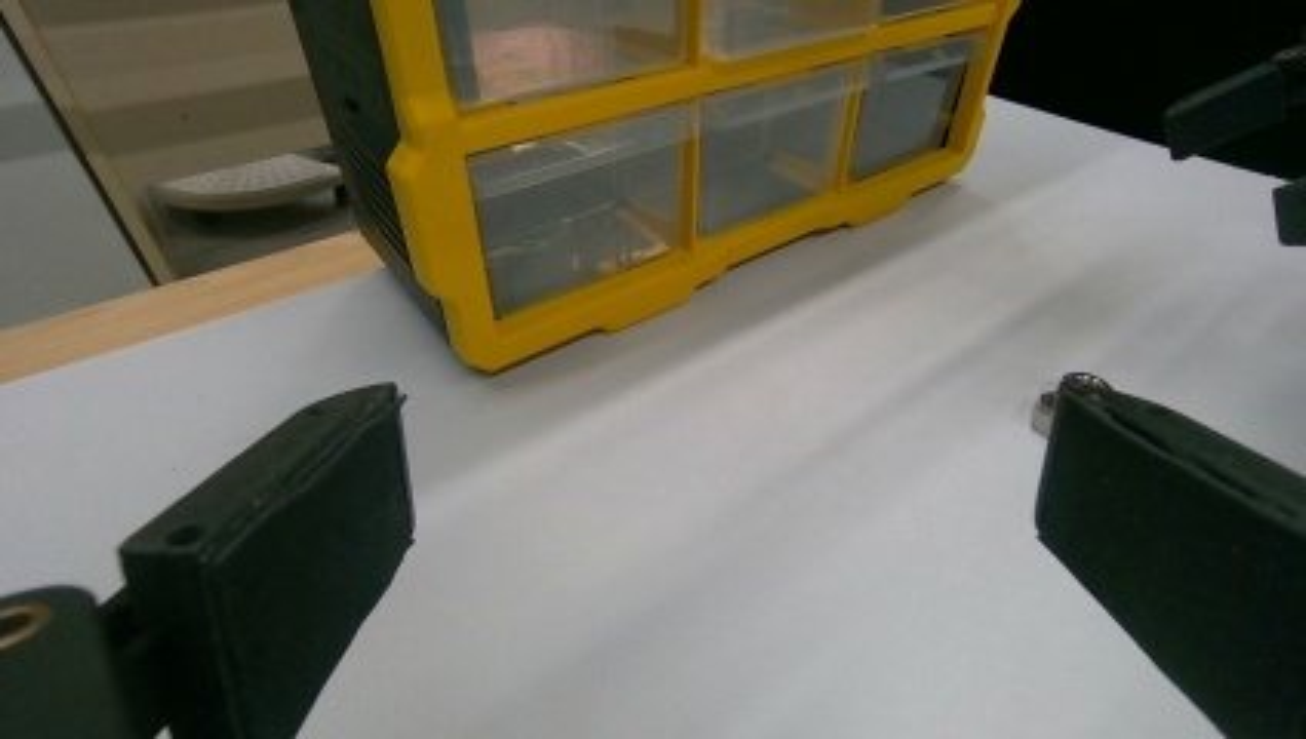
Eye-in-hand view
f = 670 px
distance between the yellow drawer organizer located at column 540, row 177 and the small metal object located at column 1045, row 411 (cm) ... 24.2
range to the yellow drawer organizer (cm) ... 27.4
